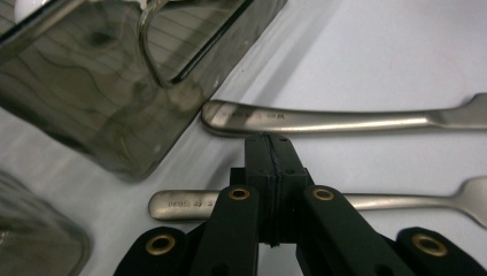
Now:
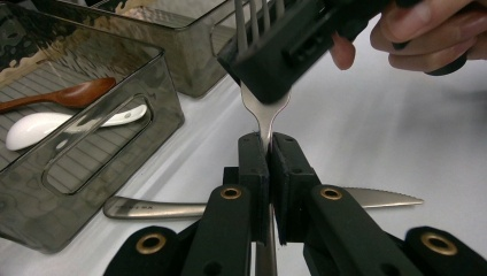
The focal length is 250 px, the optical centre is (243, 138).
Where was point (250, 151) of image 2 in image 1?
on the gripper
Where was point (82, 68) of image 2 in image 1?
out of view
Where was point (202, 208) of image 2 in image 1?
[360, 120]
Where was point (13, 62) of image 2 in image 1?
out of view
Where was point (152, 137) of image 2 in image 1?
[260, 11]
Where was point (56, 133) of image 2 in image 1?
out of view
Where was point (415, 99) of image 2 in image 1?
out of view
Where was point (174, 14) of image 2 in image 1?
out of view
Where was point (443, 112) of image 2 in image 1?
out of view
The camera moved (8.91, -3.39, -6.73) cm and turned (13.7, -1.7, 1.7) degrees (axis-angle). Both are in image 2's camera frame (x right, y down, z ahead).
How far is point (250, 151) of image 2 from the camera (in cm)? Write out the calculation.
In image 1: it moves with the camera, so can't triangulate
Estimated depth ≈ 9.0 cm
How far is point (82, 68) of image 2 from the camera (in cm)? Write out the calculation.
In image 1: out of view, so can't triangulate
Estimated depth ≈ 29.9 cm
